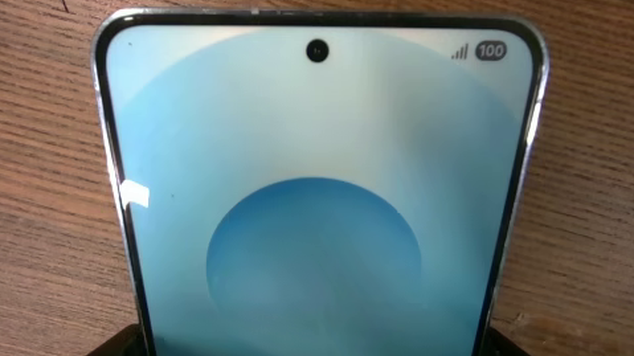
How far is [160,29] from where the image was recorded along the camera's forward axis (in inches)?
2.63

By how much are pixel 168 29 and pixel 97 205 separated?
8.7 cm

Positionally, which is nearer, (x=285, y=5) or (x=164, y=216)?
(x=164, y=216)

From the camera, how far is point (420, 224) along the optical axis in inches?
2.98

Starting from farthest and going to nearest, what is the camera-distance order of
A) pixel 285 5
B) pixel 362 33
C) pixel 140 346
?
1. pixel 285 5
2. pixel 140 346
3. pixel 362 33

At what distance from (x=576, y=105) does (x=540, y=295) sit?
0.190 ft

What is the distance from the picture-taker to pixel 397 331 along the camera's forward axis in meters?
0.084

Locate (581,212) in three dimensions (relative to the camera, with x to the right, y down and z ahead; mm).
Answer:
(77, 10, 125)

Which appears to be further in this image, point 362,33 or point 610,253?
point 610,253

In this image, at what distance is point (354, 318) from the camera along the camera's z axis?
0.272 feet

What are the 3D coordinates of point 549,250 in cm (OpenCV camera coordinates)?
(7.0, 2.2, 12.8)

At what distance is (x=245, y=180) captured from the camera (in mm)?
73

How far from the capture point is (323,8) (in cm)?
11.7

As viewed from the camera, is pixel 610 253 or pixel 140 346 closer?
pixel 140 346

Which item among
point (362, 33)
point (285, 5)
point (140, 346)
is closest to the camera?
point (362, 33)

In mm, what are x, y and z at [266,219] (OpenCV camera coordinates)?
(-9, 7, 76)

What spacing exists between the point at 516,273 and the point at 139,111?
0.116 meters

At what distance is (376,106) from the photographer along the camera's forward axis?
0.069 meters

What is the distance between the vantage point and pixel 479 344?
8.5cm

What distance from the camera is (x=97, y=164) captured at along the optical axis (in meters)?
0.130

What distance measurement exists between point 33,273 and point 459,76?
145 millimetres

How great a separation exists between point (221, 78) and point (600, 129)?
0.107m

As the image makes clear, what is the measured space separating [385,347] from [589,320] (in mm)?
87
